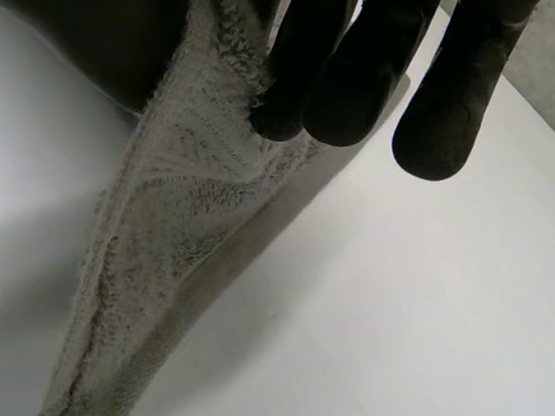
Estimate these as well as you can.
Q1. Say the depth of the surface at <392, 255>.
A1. 0.326 metres

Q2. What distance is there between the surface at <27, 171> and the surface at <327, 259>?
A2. 0.165 metres

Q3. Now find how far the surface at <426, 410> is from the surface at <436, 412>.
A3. 0.008 metres

